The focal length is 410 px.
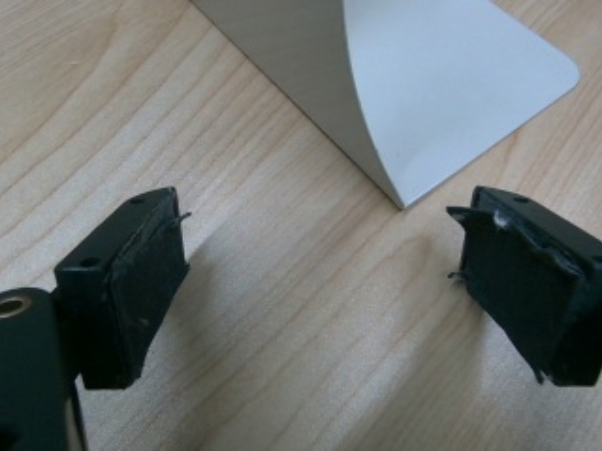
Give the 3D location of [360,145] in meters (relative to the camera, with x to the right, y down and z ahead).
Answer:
(0.016, -0.021, 0.109)

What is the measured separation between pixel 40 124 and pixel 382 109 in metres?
0.105

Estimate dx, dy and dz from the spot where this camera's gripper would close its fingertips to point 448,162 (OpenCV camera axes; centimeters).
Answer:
(3.4, -2.0, 0.7)

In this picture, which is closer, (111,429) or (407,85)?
(111,429)

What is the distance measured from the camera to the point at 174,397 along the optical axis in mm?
91

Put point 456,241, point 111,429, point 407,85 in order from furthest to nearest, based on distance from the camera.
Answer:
point 407,85 → point 456,241 → point 111,429

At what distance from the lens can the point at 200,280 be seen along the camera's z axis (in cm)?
10.2

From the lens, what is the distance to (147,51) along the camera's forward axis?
135 mm

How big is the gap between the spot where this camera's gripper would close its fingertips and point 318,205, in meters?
0.008

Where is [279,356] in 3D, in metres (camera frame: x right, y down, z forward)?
(-0.005, 0.031, 0.095)

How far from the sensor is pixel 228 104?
12.7 centimetres

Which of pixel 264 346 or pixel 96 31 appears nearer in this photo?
pixel 264 346

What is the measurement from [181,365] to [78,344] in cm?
3.2

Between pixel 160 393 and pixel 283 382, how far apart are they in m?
0.028

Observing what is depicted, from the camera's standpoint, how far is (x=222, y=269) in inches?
4.09

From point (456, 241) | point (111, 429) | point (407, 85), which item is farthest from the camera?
point (407, 85)

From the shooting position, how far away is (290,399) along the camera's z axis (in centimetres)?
9.1

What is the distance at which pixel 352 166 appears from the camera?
118mm

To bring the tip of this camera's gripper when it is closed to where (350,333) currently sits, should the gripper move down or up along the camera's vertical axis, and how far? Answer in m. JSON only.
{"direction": "down", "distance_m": 0.024}

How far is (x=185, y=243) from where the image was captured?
4.21 inches

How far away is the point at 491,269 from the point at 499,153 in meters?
0.056

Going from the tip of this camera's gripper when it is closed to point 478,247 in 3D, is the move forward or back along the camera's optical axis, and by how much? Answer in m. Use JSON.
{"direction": "back", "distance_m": 0.029}

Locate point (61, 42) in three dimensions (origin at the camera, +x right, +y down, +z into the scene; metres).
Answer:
(-0.082, -0.062, 0.137)

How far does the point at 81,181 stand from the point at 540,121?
0.453ft

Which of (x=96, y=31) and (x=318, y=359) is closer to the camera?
(x=318, y=359)

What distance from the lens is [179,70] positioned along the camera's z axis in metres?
0.132
